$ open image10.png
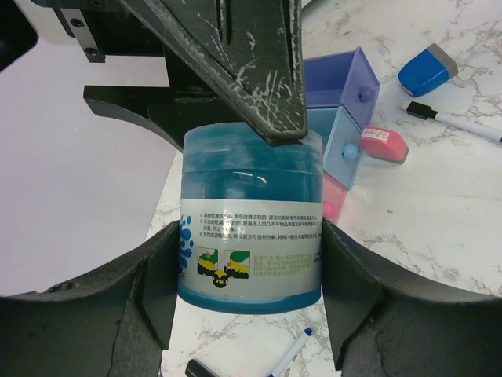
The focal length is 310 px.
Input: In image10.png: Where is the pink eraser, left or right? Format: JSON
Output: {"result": "right"}
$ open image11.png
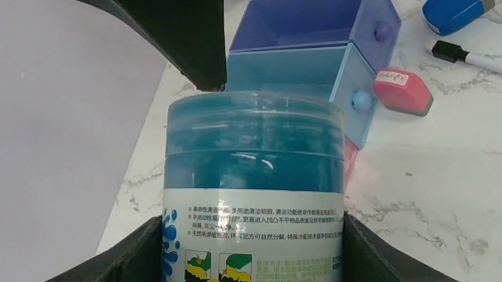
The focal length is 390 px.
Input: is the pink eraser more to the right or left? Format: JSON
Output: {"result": "right"}
